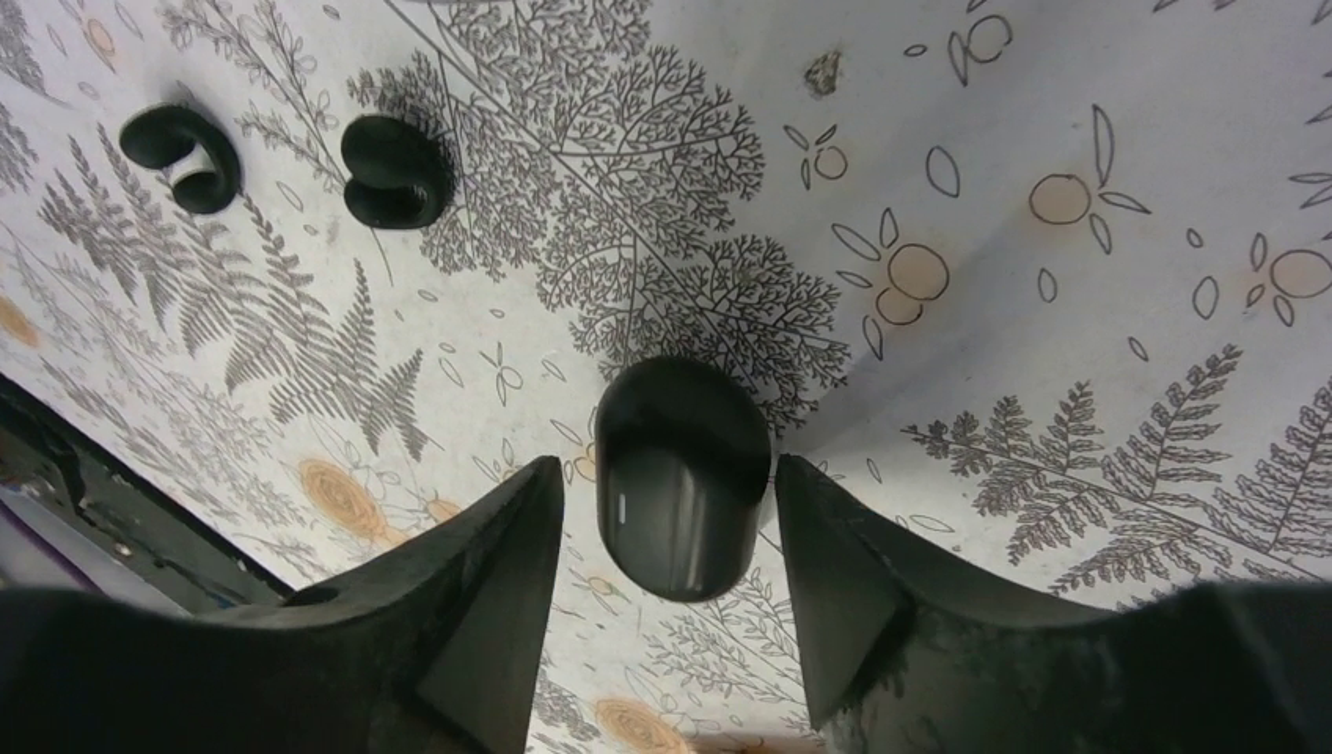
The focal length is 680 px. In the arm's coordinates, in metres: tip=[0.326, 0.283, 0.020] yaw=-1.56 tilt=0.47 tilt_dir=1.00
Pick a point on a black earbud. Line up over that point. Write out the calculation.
Black earbud: pixel (399, 187)
Where the gripper would land: (668, 468)
Error right in the image ~ -0.067 m
Error up in the image ~ 0.051 m
Image right, in the arm's axes = (cos(yaw), sin(yaw)) = (cos(-1.56), sin(-1.56)) = (0.011, -1.000)
Image up, in the arm's axes = (-sin(yaw), cos(yaw)) = (1.000, 0.011)
Move = error right * image right + error up * image up = -0.067 * (0.011, -1.000) + 0.051 * (1.000, 0.011) = (0.050, 0.068) m
New position = tip + move = (0.326, 0.283) + (0.050, 0.068) = (0.376, 0.351) m
Length of the move = sqrt(0.050**2 + 0.068**2) = 0.084 m
Lined up to begin with (within 0.02 m)? 0.084 >= 0.02, so no
